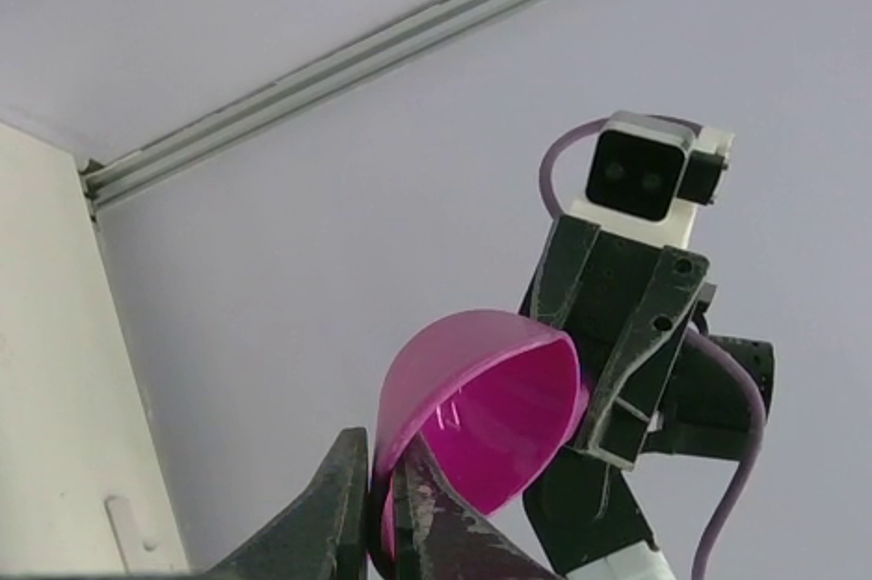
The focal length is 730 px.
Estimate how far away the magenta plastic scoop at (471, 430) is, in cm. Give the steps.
Real size ≈ 4.9 cm
Endpoints: (428, 326), (503, 504)
Apparent size = √((503 - 428)² + (504 - 326)²) = 193 px
Distance from the camera = focal length · real size / apparent size = 730 · 4.9 / 193 = 18.5 cm
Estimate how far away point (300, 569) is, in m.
0.080
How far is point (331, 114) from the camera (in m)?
0.794
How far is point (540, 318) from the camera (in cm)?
30.5
